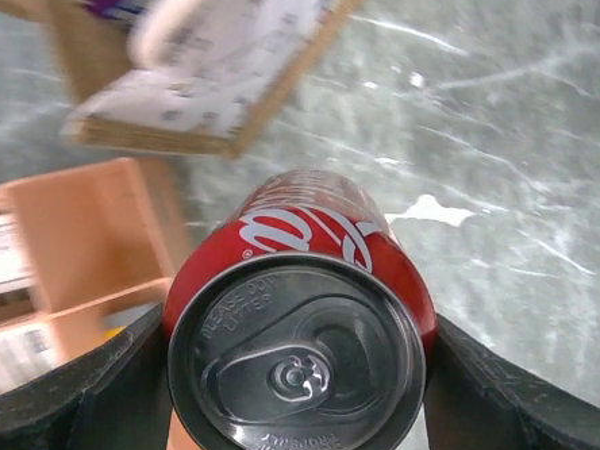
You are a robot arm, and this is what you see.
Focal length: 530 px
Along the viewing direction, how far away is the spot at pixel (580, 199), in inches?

12.4 inches

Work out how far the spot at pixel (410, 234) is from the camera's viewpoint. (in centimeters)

34.3 centimeters

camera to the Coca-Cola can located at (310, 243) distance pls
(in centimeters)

10.9 centimeters

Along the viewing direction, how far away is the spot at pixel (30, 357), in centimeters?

39.4 centimeters

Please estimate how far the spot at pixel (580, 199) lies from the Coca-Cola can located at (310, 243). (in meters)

0.265 meters

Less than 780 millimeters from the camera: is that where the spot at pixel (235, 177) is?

yes

